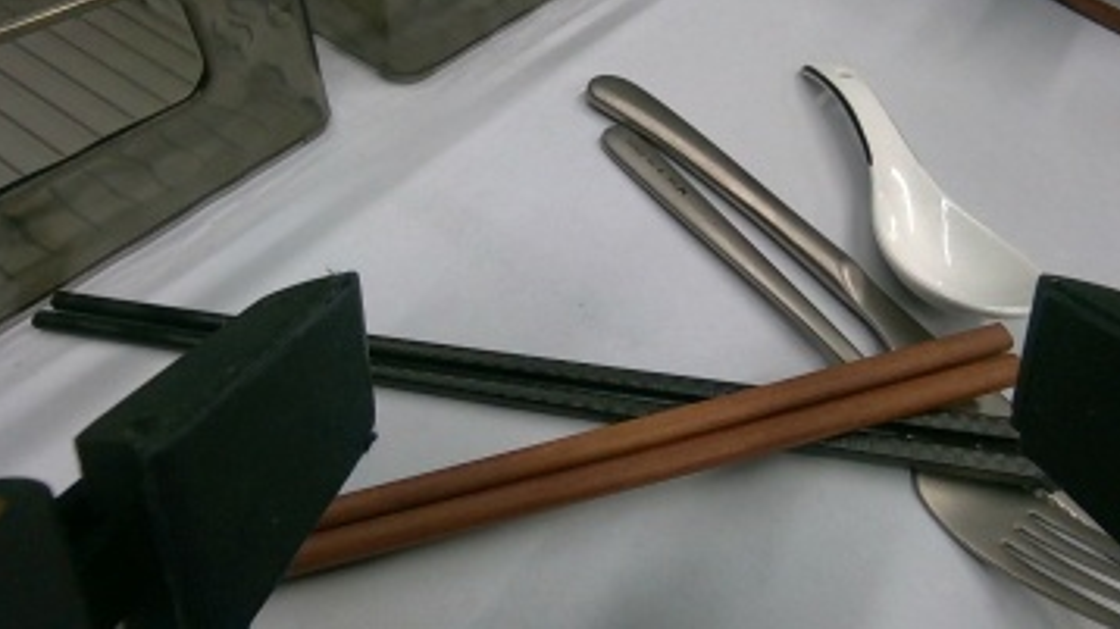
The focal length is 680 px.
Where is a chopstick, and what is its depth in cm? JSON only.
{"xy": [749, 424], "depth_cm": 14.9}
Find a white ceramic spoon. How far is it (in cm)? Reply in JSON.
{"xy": [952, 261], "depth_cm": 19.1}
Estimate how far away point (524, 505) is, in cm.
13.5
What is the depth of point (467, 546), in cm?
13.5
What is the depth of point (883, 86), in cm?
26.9
